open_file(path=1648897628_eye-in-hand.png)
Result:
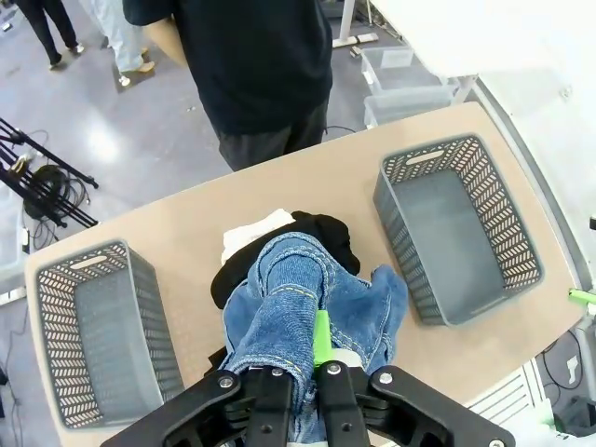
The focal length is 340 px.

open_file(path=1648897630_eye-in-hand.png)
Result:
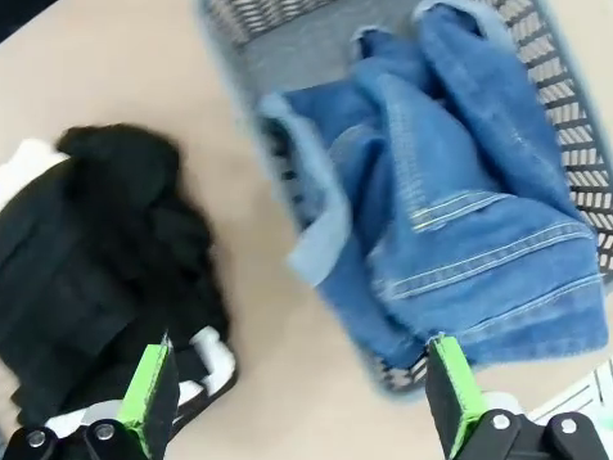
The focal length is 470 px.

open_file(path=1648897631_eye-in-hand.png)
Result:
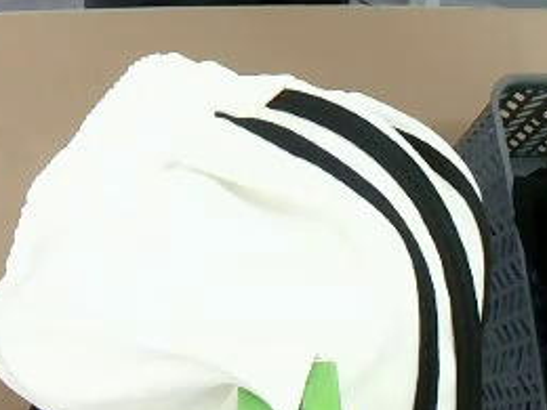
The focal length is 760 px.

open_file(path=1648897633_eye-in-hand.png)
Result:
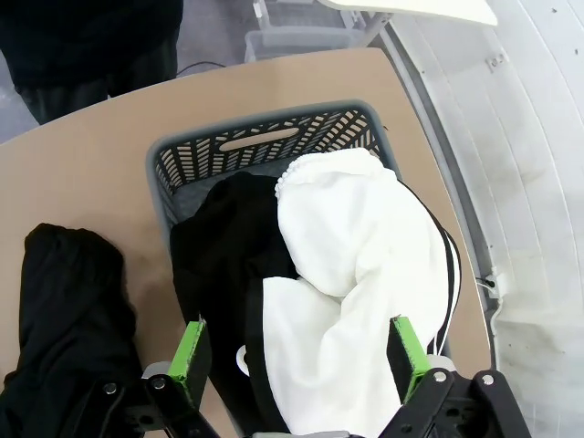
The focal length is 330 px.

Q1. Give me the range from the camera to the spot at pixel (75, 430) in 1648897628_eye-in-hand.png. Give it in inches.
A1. 15.6 inches.

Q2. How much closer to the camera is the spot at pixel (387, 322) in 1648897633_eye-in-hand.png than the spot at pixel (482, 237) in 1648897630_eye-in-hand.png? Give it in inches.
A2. 3.4 inches.

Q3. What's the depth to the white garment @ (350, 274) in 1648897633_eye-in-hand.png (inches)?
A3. 7.3 inches.

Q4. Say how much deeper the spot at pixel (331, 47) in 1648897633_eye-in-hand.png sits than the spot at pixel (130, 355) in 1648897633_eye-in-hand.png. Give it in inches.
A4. 47.1 inches.

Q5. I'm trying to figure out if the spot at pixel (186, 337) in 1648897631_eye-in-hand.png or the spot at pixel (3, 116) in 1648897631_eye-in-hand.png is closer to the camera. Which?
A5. The spot at pixel (186, 337) in 1648897631_eye-in-hand.png.

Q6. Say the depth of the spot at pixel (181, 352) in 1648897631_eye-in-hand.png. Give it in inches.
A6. 5.4 inches.

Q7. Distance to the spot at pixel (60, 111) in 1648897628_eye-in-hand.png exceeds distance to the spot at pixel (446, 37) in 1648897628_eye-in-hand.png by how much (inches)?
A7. 41.0 inches.

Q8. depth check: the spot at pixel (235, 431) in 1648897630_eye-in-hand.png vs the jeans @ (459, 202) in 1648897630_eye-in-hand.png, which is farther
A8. The spot at pixel (235, 431) in 1648897630_eye-in-hand.png.

